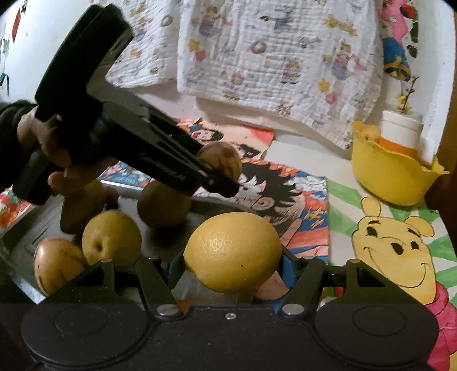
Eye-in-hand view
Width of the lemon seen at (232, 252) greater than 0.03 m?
yes
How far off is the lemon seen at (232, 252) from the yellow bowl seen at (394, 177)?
~0.309 m
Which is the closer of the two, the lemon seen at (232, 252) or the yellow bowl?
the lemon
